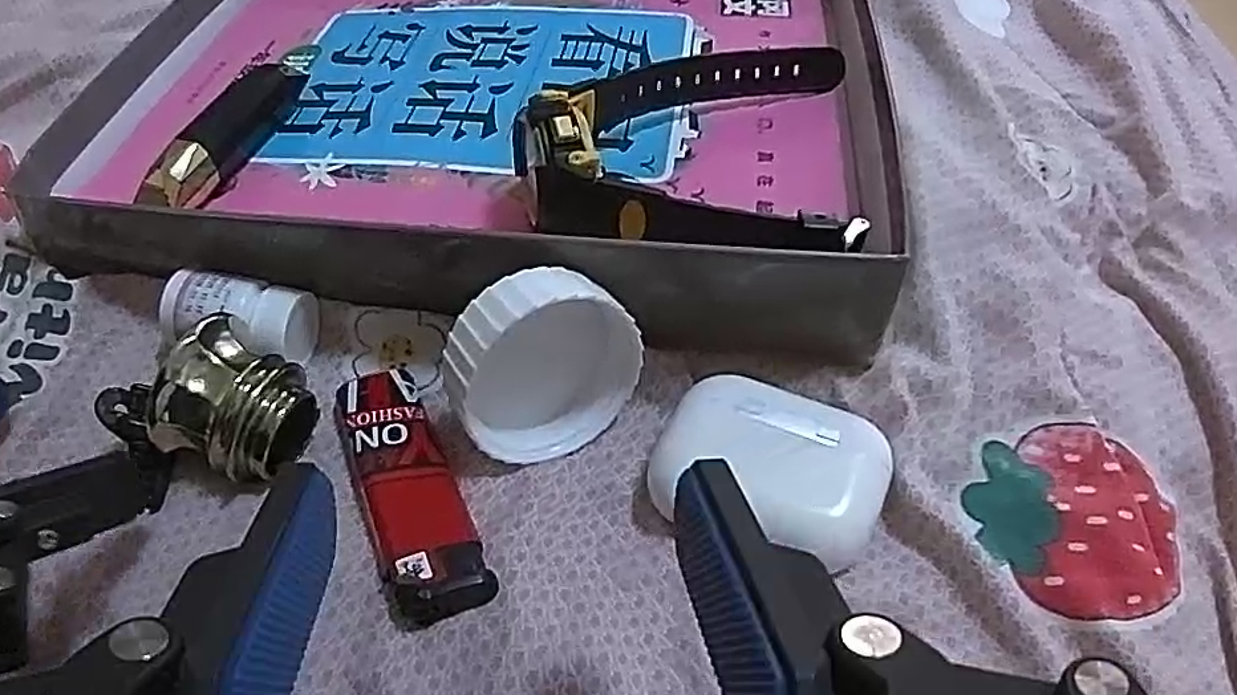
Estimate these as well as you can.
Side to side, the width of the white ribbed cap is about 48 mm.
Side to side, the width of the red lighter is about 23 mm.
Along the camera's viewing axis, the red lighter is 179 mm out.
